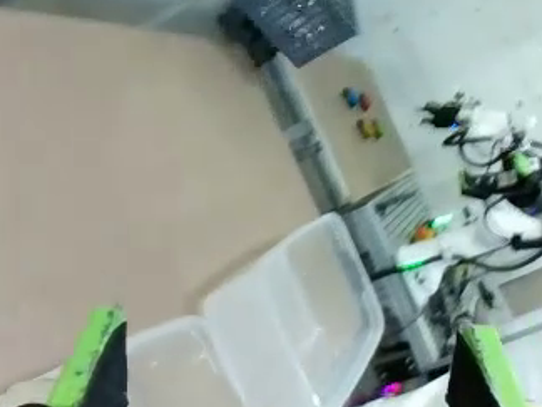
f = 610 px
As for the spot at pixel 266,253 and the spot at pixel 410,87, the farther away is the spot at pixel 410,87.
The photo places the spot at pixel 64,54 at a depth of 26.6 inches.
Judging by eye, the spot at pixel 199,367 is 26.5 inches from the camera.
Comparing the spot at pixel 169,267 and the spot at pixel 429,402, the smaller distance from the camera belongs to the spot at pixel 169,267.
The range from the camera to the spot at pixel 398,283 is 81.4 inches.
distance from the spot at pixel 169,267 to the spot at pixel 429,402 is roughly 19.8 inches
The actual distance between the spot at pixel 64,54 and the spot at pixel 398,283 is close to 63.7 inches.
